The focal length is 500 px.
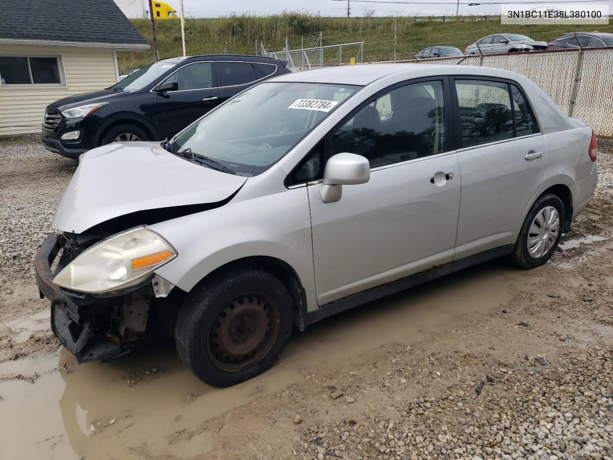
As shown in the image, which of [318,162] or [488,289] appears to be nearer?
[318,162]

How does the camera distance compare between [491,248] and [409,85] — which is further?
[491,248]

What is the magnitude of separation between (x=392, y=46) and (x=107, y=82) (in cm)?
2181

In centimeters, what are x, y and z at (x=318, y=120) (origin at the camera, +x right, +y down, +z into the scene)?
(7, -69, 315)

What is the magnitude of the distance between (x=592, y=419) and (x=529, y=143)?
228cm

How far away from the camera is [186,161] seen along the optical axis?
3.29 meters

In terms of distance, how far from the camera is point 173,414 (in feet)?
9.00

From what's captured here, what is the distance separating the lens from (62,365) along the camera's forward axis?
3.19 m

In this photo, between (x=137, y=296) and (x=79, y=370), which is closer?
(x=137, y=296)

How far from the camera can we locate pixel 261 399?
284 cm

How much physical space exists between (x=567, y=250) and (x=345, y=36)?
120 ft

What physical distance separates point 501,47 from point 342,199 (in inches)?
852

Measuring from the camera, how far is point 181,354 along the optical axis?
108 inches

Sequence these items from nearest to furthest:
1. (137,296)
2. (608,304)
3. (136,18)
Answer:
(137,296) → (608,304) → (136,18)

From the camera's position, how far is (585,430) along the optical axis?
101 inches

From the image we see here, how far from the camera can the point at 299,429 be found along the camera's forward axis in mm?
2611

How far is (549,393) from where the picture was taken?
286 cm

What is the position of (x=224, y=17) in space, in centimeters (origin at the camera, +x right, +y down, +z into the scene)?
(-644, -1665, 3881)

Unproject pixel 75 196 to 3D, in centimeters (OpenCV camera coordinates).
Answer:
(-137, -20, 294)

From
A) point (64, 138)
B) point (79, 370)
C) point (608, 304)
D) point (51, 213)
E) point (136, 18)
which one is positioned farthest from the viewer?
point (136, 18)

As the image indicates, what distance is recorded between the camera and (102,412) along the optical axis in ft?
9.09

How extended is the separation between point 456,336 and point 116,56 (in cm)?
1503

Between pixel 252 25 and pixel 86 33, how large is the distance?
23699mm
